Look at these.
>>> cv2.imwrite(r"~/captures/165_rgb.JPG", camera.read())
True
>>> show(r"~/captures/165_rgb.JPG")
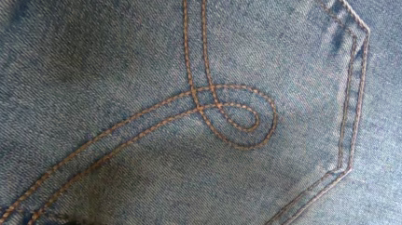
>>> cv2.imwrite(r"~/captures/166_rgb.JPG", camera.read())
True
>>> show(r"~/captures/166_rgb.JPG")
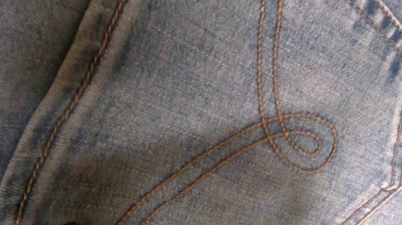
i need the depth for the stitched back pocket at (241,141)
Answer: Approx. 4.5 in.
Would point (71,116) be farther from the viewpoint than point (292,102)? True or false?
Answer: False.
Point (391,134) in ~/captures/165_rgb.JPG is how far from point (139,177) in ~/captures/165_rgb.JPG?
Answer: Approx. 4.7 in.
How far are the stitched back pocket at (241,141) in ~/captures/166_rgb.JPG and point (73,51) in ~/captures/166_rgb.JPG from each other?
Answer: Approx. 2.5 in.
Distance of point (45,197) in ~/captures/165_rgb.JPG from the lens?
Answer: Approx. 4.2 in.
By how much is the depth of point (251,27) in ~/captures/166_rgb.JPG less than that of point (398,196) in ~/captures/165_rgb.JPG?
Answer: 1.5 in.
